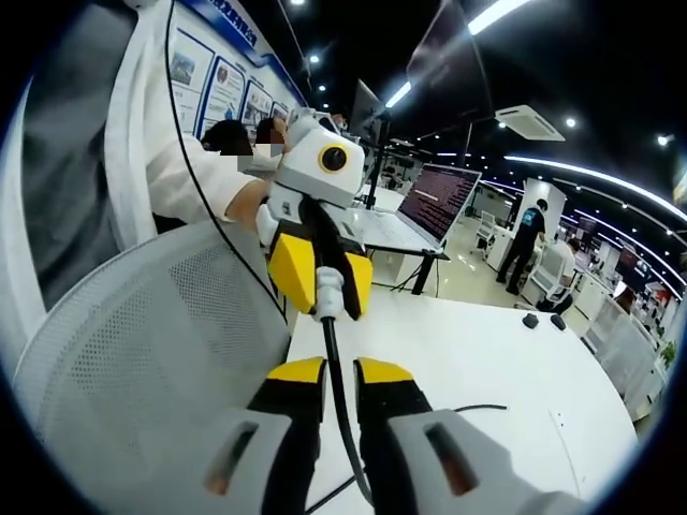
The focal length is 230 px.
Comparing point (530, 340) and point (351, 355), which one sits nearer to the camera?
point (351, 355)

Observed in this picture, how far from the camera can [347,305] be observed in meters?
0.138

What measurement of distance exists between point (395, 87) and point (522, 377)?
4.611 meters

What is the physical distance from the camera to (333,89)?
12.941 ft

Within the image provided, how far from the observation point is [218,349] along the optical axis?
0.228m

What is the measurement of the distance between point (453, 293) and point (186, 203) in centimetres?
285.8

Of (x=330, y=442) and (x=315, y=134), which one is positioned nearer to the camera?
(x=315, y=134)

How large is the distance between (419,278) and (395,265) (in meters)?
1.525

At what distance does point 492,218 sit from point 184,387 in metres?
5.249

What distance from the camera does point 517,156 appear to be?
3817mm

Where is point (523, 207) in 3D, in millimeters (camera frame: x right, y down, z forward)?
(4607, -1348, 4348)

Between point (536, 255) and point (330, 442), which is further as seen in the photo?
point (536, 255)

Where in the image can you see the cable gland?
[327,293]

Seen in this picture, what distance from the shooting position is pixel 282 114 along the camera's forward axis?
334.3cm

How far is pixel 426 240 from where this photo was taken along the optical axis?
631 mm

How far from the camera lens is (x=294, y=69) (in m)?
2.860

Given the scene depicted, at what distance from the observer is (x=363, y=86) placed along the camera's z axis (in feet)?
3.919

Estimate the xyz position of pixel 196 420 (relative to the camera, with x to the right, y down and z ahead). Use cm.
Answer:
(-15.7, 17.2, 15.9)
